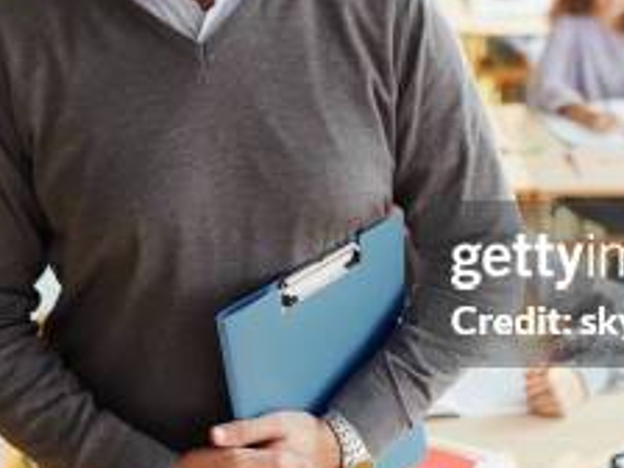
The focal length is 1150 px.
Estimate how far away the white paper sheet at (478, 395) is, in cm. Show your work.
Edge pixels: (431, 408), (527, 408)
True size ~ 17.1 cm
Apparent size = 527 - 431 = 96 px
Distance from the camera = focal length * true size / apparent size = 1150 * 17.1 / 96 = 204.8 cm
